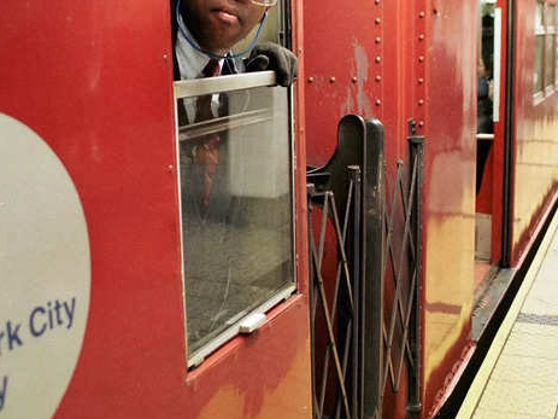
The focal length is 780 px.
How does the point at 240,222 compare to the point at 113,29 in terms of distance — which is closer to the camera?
the point at 113,29

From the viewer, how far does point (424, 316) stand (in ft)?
10.7

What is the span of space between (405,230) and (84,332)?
1.94 m

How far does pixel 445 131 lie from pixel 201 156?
180 centimetres

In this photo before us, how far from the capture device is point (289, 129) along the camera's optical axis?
2099 mm

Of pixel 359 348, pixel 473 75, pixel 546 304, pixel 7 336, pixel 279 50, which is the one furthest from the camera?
pixel 546 304

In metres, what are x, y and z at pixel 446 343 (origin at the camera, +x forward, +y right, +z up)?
(3.67, 0.78, -0.62)

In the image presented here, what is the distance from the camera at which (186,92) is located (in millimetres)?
1581

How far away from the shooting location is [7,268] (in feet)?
3.66

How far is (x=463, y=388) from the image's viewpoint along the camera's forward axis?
401cm

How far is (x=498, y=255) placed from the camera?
561cm

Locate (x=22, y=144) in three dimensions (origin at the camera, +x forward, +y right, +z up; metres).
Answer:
(1.12, -0.37, 0.09)

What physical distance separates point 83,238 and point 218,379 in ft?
1.96

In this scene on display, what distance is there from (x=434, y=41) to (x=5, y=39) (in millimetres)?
2210

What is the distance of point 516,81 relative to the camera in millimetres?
5301

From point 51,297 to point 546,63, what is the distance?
6.53 metres

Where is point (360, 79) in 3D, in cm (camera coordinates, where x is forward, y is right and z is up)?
(298, 31, 50)

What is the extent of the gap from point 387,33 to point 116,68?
5.85 feet

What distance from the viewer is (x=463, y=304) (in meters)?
3.91

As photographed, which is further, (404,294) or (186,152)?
(404,294)

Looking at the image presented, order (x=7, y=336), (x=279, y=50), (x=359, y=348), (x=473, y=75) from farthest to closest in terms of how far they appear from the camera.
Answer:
(x=473, y=75) → (x=359, y=348) → (x=279, y=50) → (x=7, y=336)

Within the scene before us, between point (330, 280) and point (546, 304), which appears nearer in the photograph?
point (330, 280)

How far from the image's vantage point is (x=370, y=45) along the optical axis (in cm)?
293
